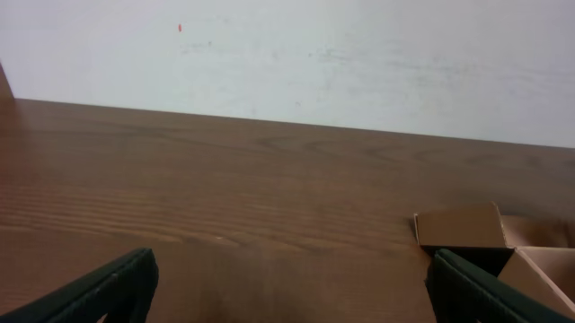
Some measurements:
distance from camera to point 22,223? Measure in cm. -> Roughly 31.6 centimetres
Estimate the camera's range to point 532,105. Measure in cm. -> Roughly 57.4 centimetres
Which is the closer of the two, point 507,18 or point 79,201? -> Point 79,201
Tell me how far it is between point 29,144 and point 507,18. Measure in cm. -> Roughly 81.8 centimetres
Find the distance between point 361,195 and the camera. Measure in cm. -> Roughly 42.2 centimetres
Could you estimate how far point 29,144 is from the camera? Measure in cm. -> Roughly 45.7 centimetres
